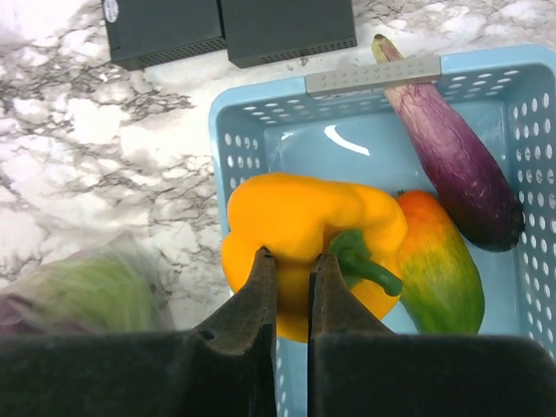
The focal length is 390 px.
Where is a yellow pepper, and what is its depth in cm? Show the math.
Location: (294, 215)
Edge pixels: (300, 341), (324, 180)
Apparent span = √((324 − 300)² + (341 − 180)²) = 163 px
Physical span ≈ 5.9 cm
Depth = focal length × physical span / apparent span = 390 × 5.9 / 163 = 14.1 cm
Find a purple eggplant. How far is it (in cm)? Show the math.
Location: (473, 190)
Edge pixels: (429, 179), (485, 147)
Apparent span = √((485 − 429)² + (179 − 147)²) = 64 px
Physical span ≈ 4.0 cm
Depth = focal length × physical span / apparent span = 390 × 4.0 / 64 = 24.4 cm
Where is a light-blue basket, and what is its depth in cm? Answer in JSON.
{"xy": [328, 125], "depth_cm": 31.7}
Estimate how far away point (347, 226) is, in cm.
14.8
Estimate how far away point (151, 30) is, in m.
0.311
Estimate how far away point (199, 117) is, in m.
0.337
